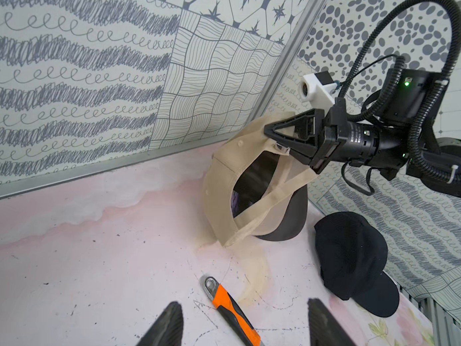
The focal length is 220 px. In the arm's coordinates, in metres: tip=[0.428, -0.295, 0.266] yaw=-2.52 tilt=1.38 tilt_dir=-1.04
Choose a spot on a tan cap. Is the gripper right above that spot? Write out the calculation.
Tan cap: pixel (259, 219)
Where the gripper would land: below the picture
Error right in the picture ~ 0.091 m
Error up in the picture ~ 0.206 m
Picture right, in the arm's axes = (cos(yaw), sin(yaw)) = (cos(-2.52), sin(-2.52)) = (-0.813, -0.582)
Picture up, in the arm's axes = (-sin(yaw), cos(yaw)) = (0.582, -0.813)
Move = error right * picture right + error up * picture up = 0.091 * (-0.813, -0.582) + 0.206 * (0.582, -0.813) = (0.046, -0.220) m
Goal = tip + move = (0.428, -0.295) + (0.046, -0.220) = (0.474, -0.515) m
Distance to move = sqrt(0.046**2 + (-0.220)**2) = 0.225 m
Lined up (within 0.02 m)? 0.225 >= 0.02, so no
